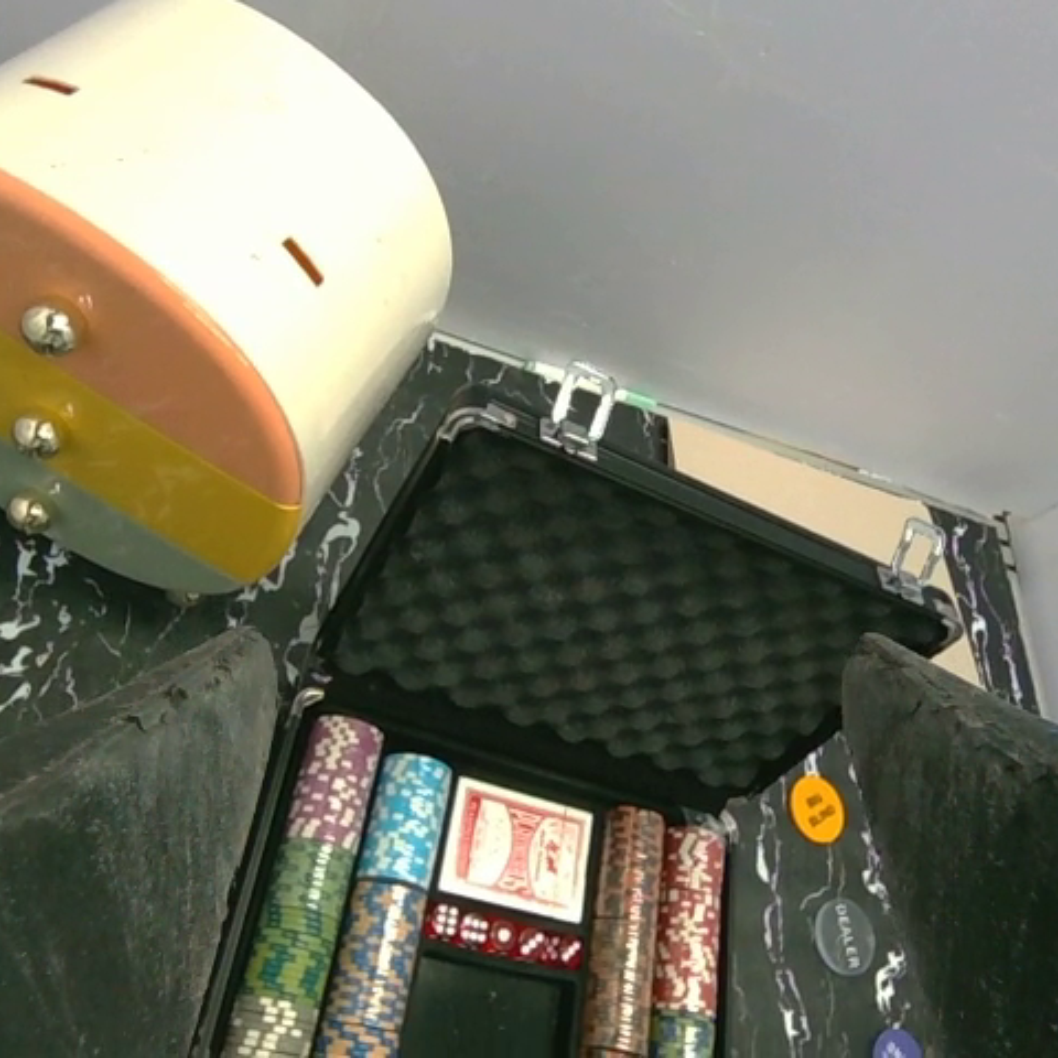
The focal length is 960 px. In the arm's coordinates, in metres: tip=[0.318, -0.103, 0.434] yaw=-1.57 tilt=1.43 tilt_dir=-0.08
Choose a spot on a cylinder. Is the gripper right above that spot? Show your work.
Cylinder: pixel (137, 241)
Going straight down, the gripper lands at: (147, 948)
Offset right in the image ≈ -0.084 m
Offset up in the image ≈ 0.204 m
Image right, in the arm's axes = (cos(yaw), sin(yaw)) = (cos(-1.57), sin(-1.57)) = (0.001, -1.000)
Image up, in the arm's axes = (-sin(yaw), cos(yaw)) = (1.000, 0.001)
Move = offset right * image right + offset up * image up = -0.084 * (0.001, -1.000) + 0.204 * (1.000, 0.001) = (0.204, 0.084) m
New position = tip + move = (0.318, -0.103) + (0.204, 0.084) = (0.522, -0.019) m
Distance to move = sqrt(0.204^2 + 0.084^2) = 0.221 m
Lined up (within 0.02 m)? 0.221 >= 0.02, so no
